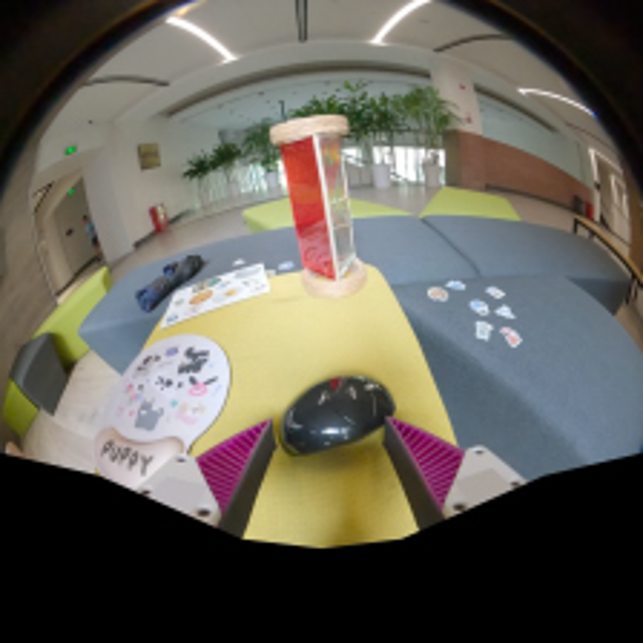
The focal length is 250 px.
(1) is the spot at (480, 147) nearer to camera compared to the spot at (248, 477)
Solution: No
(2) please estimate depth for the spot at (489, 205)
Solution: Approximately 0.979 m.
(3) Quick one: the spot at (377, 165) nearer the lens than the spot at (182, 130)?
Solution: Yes
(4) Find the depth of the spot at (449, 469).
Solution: 0.080 m, roughly.
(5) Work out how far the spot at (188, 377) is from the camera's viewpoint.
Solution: 0.272 m from the camera.
